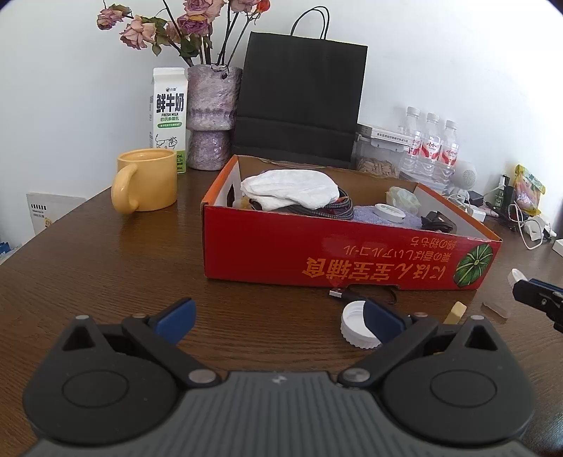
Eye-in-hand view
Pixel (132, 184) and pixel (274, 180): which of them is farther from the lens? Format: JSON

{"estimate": "pixel (132, 184)"}

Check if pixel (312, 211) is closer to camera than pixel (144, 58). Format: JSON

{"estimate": true}

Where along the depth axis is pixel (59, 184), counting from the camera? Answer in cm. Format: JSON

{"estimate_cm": 70.3}

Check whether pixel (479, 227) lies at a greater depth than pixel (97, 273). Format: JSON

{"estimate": true}

